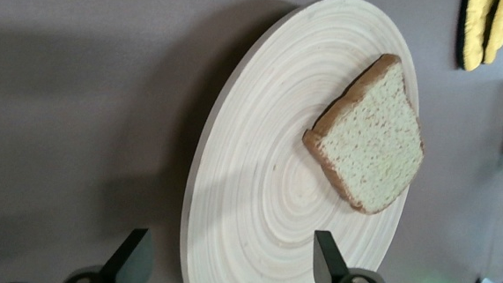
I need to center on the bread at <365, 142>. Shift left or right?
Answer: Hmm, right.
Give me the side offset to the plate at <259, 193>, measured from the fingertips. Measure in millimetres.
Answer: 15 millimetres right, approximately.
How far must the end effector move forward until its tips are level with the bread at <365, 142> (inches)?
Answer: Around 6.2 inches forward.
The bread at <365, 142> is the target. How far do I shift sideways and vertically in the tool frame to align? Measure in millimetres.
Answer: You'd move 114 millimetres right and 34 millimetres up.
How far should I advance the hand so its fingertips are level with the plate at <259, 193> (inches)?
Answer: It's 4.1 inches.
